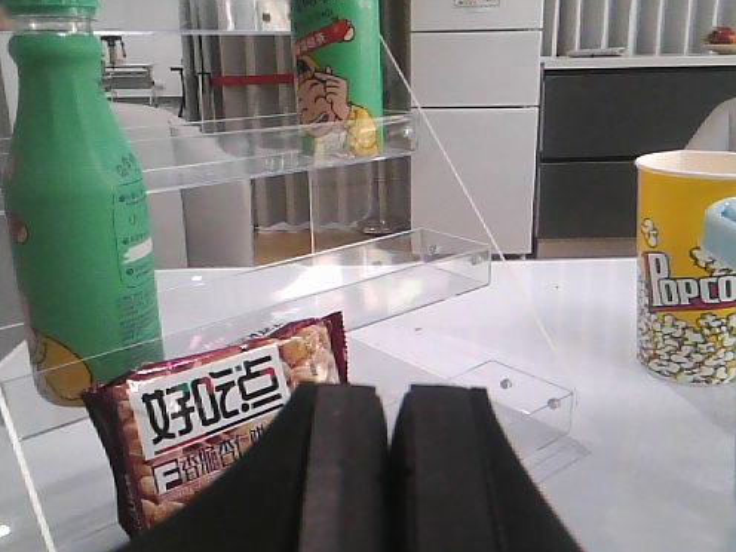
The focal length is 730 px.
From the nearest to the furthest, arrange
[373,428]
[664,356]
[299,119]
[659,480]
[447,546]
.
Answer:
[447,546] → [373,428] → [659,480] → [299,119] → [664,356]

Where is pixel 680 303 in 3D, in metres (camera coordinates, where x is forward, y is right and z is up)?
(0.576, 0.250, -0.022)

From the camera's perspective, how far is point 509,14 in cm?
321.8

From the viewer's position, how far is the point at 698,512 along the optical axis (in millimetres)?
436

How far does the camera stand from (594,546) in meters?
0.412

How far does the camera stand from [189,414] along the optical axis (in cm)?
35.5

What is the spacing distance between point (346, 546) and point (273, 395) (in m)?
0.310

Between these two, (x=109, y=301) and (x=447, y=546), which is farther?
(x=109, y=301)

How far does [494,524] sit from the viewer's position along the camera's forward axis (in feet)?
0.264

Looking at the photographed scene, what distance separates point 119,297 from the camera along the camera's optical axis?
368 millimetres

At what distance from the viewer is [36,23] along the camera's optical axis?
33.1 centimetres

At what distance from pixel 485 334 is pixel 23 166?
1.542 ft

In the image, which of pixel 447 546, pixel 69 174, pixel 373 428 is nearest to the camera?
pixel 447 546

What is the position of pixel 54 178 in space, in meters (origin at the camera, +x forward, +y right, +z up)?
(0.343, -0.145, 0.045)

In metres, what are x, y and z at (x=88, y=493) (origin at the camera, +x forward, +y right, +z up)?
(0.481, -0.180, -0.140)

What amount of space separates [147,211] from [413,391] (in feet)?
0.974

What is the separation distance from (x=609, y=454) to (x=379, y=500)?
455 mm

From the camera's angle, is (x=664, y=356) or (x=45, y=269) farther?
(x=664, y=356)

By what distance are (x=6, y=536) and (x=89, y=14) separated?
0.304 meters

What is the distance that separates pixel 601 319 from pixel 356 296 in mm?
364

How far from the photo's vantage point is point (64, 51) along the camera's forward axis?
13.25 inches

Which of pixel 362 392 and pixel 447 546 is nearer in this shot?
pixel 447 546

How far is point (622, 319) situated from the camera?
736 millimetres
